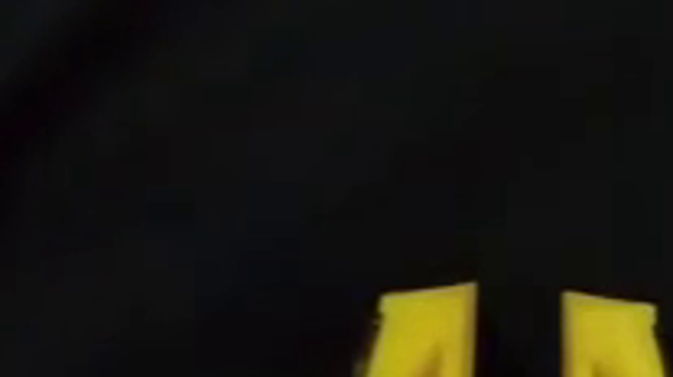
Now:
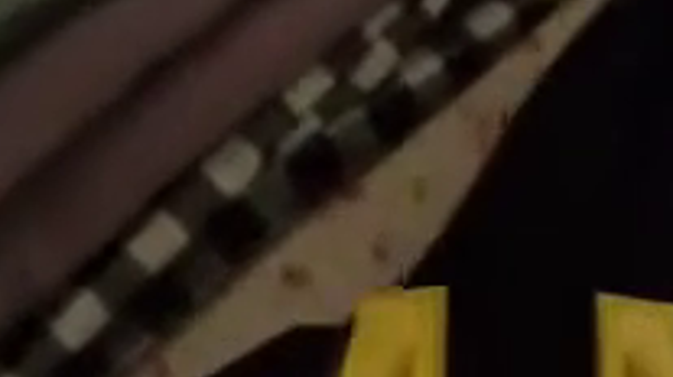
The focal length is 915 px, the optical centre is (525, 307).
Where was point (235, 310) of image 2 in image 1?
out of view
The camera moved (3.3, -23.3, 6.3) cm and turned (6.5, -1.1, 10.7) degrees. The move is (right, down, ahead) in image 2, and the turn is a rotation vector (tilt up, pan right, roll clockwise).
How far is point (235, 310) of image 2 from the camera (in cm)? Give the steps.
In image 1: out of view, so can't triangulate
Depth ≈ 23.5 cm
